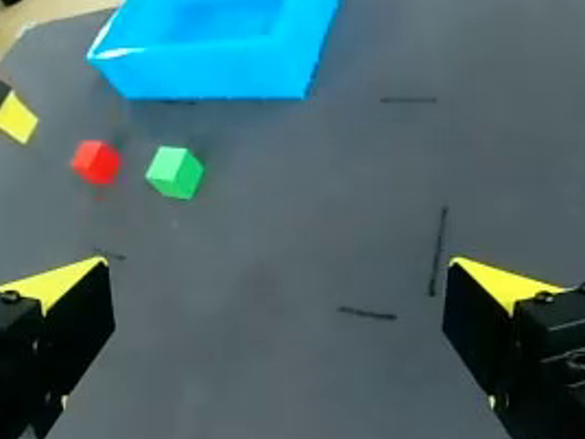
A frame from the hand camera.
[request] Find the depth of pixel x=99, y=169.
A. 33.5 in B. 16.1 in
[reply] B. 16.1 in
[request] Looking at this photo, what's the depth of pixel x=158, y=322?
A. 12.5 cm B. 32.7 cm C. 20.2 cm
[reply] B. 32.7 cm
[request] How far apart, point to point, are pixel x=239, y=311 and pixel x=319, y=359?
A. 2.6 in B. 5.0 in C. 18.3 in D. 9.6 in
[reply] A. 2.6 in
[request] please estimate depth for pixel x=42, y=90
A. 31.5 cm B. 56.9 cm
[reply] B. 56.9 cm
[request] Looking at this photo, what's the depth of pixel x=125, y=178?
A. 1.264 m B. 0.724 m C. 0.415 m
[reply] C. 0.415 m
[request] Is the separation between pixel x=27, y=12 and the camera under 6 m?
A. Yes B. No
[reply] A. Yes
